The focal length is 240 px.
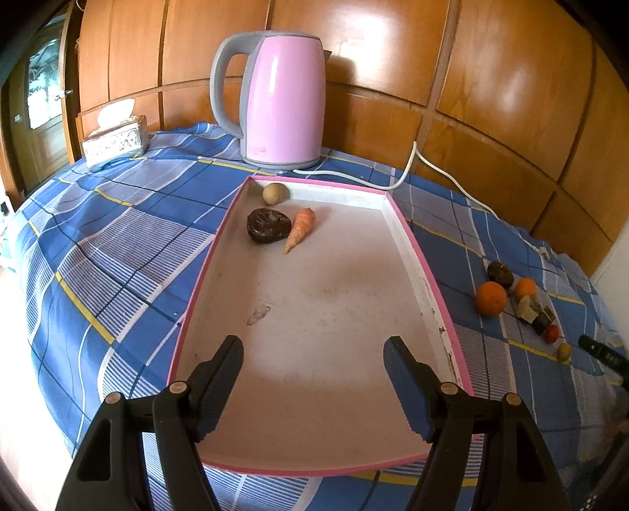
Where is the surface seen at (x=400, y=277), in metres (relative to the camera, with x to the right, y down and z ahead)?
(0.087, 0.004, 0.228)

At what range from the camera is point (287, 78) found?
26.4cm

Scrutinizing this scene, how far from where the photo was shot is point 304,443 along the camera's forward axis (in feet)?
0.39

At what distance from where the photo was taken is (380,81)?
36.4cm

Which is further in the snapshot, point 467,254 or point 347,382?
point 467,254

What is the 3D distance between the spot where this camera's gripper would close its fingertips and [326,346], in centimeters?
4.2

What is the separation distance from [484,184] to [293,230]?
0.48 meters

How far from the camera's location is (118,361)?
12.8cm

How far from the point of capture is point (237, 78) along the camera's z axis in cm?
43.2

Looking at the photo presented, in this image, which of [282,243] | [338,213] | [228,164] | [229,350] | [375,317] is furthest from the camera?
[228,164]

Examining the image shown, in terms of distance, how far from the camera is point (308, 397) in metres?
0.14

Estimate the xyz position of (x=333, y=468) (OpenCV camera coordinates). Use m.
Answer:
(0.011, 0.098, 0.092)

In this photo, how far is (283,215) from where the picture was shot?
23.8 cm

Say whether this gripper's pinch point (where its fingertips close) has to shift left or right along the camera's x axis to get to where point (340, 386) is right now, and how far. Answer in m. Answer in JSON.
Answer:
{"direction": "right", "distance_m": 0.019}

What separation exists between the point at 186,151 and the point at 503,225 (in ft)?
2.20

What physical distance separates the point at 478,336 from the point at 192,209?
1.185ft

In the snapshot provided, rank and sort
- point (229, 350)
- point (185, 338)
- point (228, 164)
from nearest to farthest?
point (229, 350) → point (185, 338) → point (228, 164)

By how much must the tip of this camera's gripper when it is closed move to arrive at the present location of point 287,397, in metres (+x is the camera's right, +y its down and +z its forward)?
(-0.016, 0.043, 0.007)

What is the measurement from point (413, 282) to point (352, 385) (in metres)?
0.12

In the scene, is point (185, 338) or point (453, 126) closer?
point (185, 338)

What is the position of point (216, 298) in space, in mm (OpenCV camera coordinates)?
(-77, 20, 181)

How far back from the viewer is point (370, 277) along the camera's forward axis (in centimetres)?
22.2

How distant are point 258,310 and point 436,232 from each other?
0.28m

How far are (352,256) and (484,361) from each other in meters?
0.17

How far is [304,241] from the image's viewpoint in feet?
0.81

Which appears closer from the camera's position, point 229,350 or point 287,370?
point 229,350

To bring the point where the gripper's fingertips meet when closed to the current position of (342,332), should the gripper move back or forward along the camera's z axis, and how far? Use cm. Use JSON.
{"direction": "forward", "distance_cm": 4.7}
